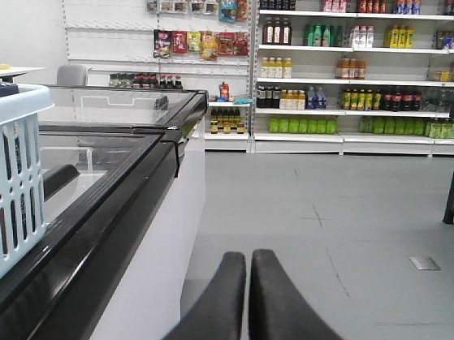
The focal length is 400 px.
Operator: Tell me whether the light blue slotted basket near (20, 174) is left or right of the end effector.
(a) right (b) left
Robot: (b) left
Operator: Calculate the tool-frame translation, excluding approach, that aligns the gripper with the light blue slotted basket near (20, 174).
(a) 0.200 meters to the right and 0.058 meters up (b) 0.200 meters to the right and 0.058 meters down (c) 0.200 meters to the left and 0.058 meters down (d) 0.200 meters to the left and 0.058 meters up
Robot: (c) 0.200 meters to the left and 0.058 meters down
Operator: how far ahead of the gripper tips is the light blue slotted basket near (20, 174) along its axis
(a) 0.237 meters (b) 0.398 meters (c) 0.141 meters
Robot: (a) 0.237 meters
